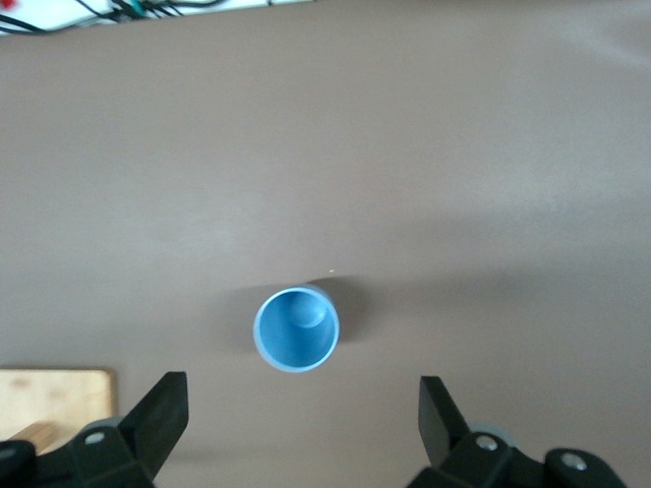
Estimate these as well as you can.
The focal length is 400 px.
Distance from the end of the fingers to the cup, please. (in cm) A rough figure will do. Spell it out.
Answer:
Thirty-one centimetres
